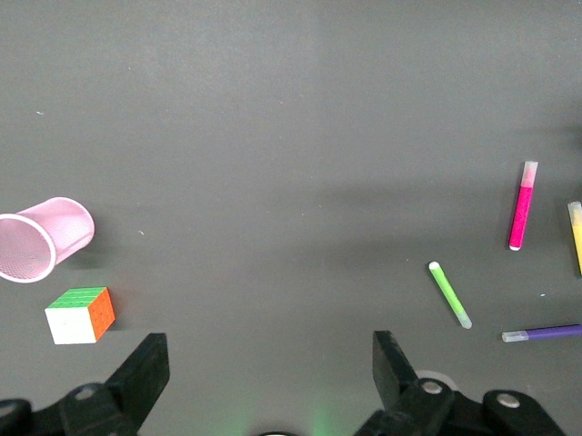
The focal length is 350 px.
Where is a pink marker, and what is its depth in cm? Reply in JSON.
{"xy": [526, 190], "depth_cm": 49.3}
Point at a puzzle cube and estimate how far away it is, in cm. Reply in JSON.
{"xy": [79, 315], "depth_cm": 49.9}
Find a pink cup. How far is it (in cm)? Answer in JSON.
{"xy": [55, 232], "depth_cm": 43.6}
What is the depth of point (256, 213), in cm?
51.1
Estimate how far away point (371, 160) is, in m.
0.488
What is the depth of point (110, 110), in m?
0.467
